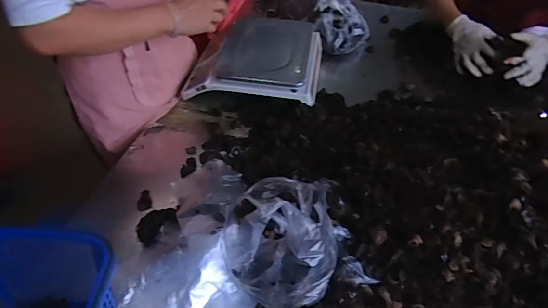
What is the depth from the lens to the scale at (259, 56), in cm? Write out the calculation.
Opposite edges: (185, 82), (317, 88)
Actual size parallel to the image plane ≈ 36.3 cm
Size in the image = √((317 − 185)² + (88 − 82)²) = 132 px
Focal length ≈ 380 px
Depth = focal length × actual size ÷ size in the image = 380 × 36.3 ÷ 132 = 104.5 cm
